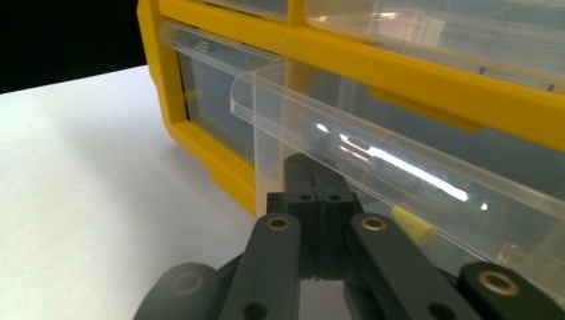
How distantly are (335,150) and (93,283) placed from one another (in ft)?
0.487

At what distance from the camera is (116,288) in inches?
5.85

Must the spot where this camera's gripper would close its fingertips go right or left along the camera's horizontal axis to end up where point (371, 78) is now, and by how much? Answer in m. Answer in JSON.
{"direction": "right", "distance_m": 0.023}

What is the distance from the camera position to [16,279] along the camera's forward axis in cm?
15.0

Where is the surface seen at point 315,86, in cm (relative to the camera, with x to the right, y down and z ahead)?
(1.4, -3.1, 12.1)

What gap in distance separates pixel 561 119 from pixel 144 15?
0.740ft

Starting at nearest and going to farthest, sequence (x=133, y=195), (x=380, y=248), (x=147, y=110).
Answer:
(x=380, y=248)
(x=133, y=195)
(x=147, y=110)

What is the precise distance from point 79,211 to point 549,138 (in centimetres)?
23.7

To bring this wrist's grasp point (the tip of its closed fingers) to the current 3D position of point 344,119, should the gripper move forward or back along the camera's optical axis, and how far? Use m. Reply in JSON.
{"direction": "back", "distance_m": 0.035}

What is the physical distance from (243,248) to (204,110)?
0.348 ft

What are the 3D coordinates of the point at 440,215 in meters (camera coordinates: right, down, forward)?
(0.037, 0.013, 0.068)

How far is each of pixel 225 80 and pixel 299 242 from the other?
139 mm

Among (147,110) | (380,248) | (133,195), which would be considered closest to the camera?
(380,248)

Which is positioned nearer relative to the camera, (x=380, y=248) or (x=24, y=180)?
(x=380, y=248)

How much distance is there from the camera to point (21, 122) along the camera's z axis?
0.910 ft

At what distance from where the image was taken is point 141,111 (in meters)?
0.305

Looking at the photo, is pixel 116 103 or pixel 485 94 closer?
pixel 485 94

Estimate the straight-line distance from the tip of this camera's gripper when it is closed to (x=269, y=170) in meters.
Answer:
0.017

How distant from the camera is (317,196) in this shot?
8.0 centimetres

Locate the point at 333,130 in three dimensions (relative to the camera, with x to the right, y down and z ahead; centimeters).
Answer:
(1.4, -0.8, 8.0)

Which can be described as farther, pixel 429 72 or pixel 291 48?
pixel 291 48

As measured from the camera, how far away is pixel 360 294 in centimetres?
6.7

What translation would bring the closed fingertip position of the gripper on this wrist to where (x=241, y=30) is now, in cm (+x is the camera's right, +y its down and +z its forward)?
(-2.8, -7.0, 2.8)

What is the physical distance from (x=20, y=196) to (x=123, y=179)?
6.4 centimetres

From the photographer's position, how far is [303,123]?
87 mm

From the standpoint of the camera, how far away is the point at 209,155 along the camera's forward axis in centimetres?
20.9

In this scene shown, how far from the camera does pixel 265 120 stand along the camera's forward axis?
97mm
